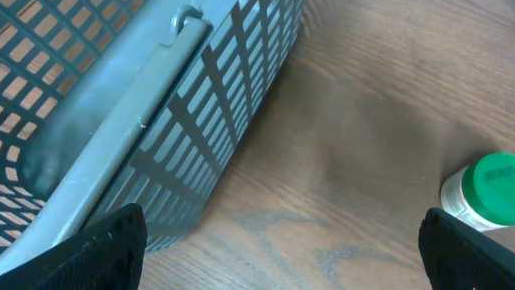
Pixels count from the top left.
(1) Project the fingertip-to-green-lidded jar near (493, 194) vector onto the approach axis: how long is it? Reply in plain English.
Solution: About 16.3 cm along the axis.
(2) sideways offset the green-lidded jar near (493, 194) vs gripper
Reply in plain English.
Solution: From here, 19.4 cm to the right.
